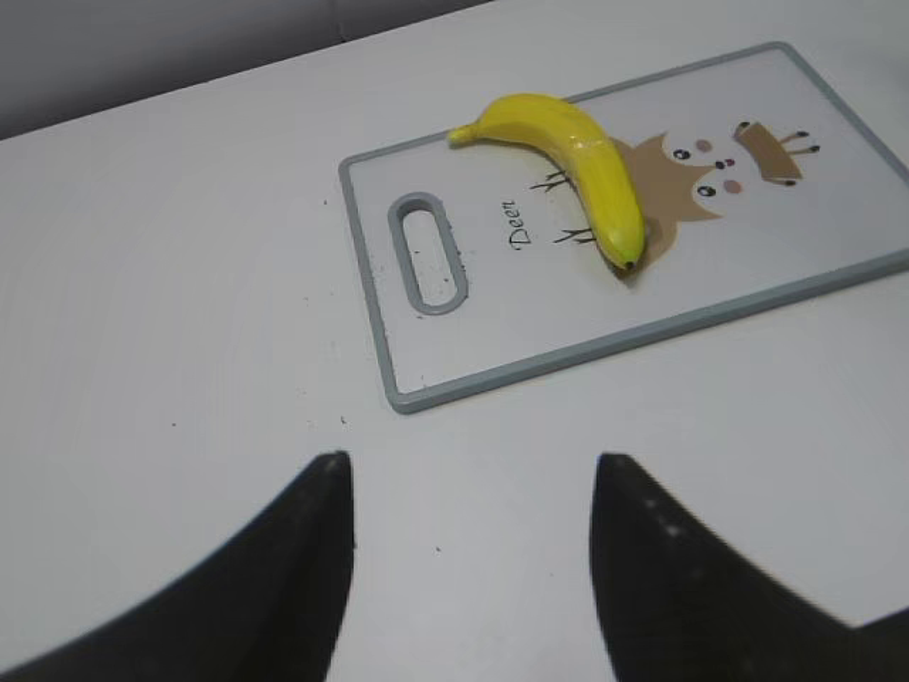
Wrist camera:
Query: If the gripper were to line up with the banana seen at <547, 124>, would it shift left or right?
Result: Right
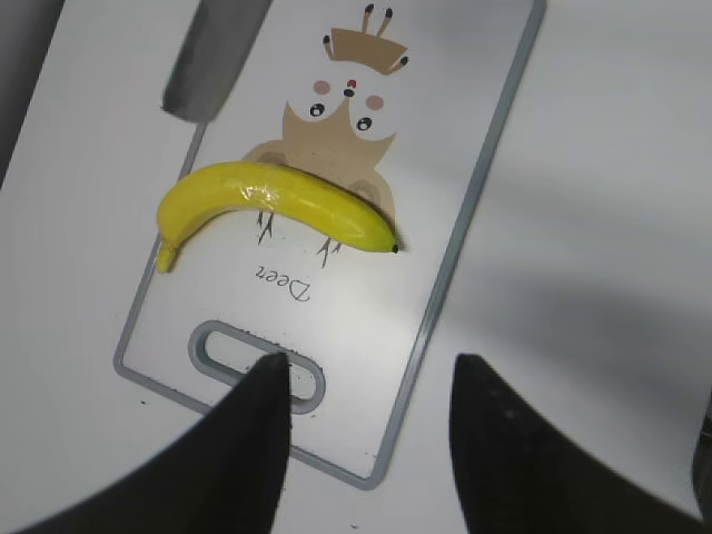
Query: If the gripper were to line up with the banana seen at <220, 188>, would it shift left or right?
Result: Left
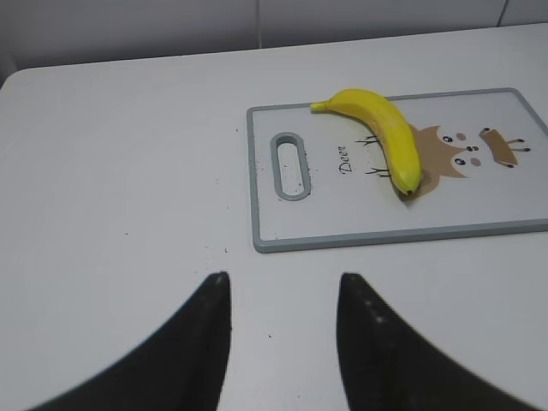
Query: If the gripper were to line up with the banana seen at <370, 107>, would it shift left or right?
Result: Right
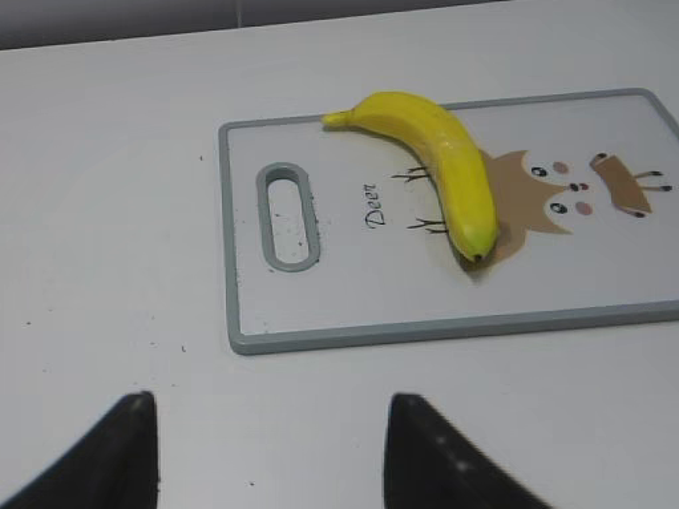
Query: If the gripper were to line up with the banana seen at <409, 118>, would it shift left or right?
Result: Right
